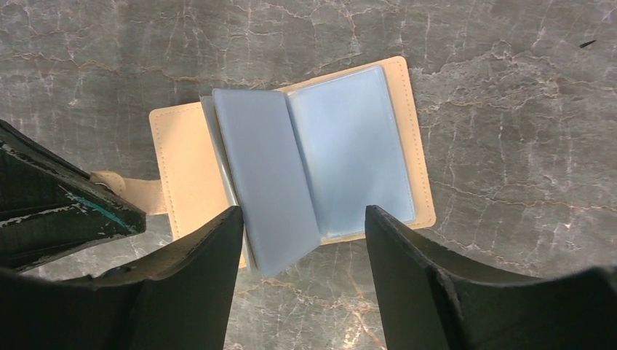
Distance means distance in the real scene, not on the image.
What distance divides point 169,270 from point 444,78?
7.14 inches

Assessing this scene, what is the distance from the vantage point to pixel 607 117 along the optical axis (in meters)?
0.178

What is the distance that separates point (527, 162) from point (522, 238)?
4.6 cm

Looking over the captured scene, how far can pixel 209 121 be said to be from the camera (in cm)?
14.8

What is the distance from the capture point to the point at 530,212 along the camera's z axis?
186mm

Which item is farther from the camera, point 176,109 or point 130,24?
point 130,24

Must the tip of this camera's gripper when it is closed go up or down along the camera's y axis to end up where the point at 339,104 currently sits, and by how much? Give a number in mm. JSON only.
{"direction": "up", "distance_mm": 60}

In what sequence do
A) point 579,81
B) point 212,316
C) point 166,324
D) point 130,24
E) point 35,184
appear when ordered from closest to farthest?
point 166,324, point 212,316, point 35,184, point 579,81, point 130,24

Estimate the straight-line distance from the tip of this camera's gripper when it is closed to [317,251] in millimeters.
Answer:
66

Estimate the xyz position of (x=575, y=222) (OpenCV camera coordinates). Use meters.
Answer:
(0.158, 0.027, 0.183)

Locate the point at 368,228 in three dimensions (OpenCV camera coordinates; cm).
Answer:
(2.8, 2.4, 14.5)

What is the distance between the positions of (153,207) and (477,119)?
0.205 meters

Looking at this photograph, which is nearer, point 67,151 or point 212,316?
point 212,316

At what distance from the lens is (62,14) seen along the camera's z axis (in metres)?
0.221

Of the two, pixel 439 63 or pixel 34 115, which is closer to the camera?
pixel 439 63

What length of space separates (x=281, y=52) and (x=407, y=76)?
0.080m

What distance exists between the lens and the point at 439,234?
19.5cm

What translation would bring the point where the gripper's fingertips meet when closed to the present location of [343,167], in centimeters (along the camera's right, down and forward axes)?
(2.3, -2.3, 4.2)

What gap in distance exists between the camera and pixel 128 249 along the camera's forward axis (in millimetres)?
226

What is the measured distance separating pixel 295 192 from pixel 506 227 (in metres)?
0.130

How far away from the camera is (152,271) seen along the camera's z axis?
0.241 feet

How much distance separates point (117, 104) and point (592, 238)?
31.5 cm

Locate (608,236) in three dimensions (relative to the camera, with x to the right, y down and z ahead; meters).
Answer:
(0.176, 0.035, 0.181)

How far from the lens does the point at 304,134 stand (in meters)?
0.192

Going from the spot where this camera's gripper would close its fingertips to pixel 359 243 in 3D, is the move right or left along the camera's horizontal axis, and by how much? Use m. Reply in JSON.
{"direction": "right", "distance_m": 0.035}

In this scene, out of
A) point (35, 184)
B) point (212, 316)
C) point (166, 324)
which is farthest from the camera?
point (35, 184)

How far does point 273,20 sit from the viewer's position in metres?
0.201
